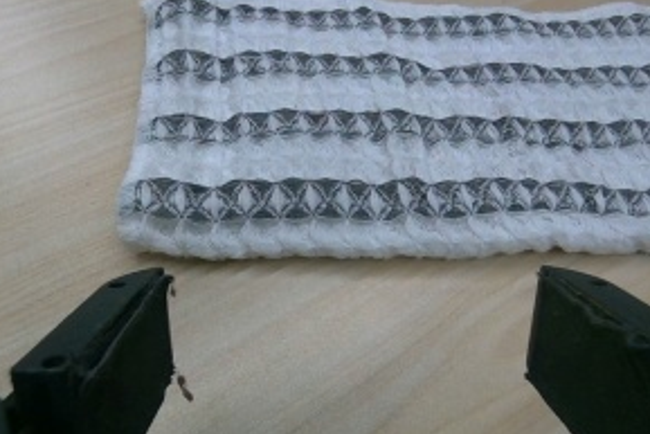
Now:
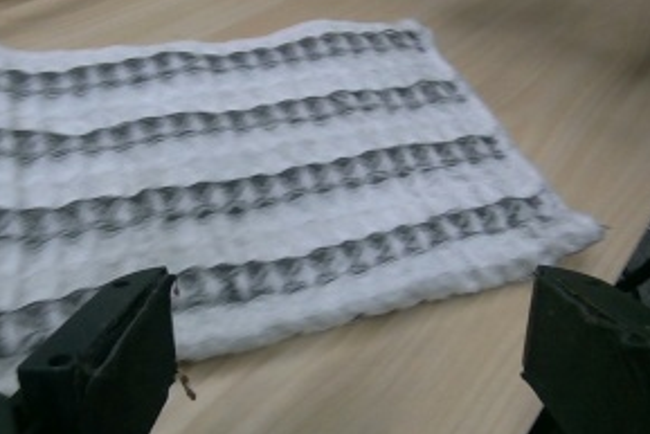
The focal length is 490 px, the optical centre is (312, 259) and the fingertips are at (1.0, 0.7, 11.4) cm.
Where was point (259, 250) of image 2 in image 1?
[605, 180]
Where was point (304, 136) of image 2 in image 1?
[628, 97]
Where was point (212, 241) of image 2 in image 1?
[566, 166]
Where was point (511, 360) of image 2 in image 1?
out of view
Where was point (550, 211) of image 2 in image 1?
out of view
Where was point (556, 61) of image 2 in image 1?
out of view
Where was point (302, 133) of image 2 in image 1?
[625, 95]
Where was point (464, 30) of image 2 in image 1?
out of view
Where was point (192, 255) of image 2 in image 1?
[550, 173]
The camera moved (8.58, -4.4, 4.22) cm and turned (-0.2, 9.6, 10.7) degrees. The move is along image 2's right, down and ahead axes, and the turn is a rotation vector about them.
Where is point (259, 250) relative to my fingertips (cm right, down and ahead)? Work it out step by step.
In image 1: (605, 180)
Lens distortion: small
Corrected for the turn = (605, 180) rotated by (0.2, -9.6, -10.7) degrees = (486, 143)
Disparity in x = 486 - 259 = 227 px
Pixels from centre = 486 - 312 = 174 px
Depth = (focal length * move right - pixels from centre * move ahead) / disparity = (490 * 8.58 - 174 * 4.22) / 227 = (4204.2 - 734.28) / 227 = 3469.92 / 227 = 15.3 cm
Right of the camera = (x - centre x) * depth / focal length = (259 - 312) * 15.3 / 490 = -1.7 cm
Down from the camera = (y - centre y) * depth / focal length = (250 - 259) * 15.3 / 490 = -0.3 cm
From the fingertips = (right, down, depth) - fingertips = (-1.7, -0.3, 15.3) - (1.0, 0.7, 11.4) = (-2.7, -1.0, 3.9) cm
Would the fingertips close on that exact spot? no
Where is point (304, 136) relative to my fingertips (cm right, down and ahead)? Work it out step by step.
In image 1: (628, 97)
Lens distortion: small
Corrected for the turn = (628, 97) rotated by (0.2, -9.6, -10.7) degrees = (491, 64)
Disparity in x = 491 - 304 = 187 px
Pixels from centre = 491 - 312 = 179 px
Depth = (focal length * move right - pixels from centre * move ahead) / disparity = (490 * 8.58 - 179 * 4.22) / 187 = (4204.2 - 755.38) / 187 = 3448.82 / 187 = 18.4 cm
Right of the camera = (x - centre x) * depth / focal length = (304 - 312) * 18.4 / 490 = -0.3 cm
Down from the camera = (y - centre y) * depth / focal length = (136 - 259) * 18.4 / 490 = -4.6 cm
From the fingertips = (right, down, depth) - fingertips = (-0.3, -4.6, 18.4) - (1.0, 0.7, 11.4) = (-1.3, -5.3, 7.0) cm
Would the fingertips close on that exact spot? no
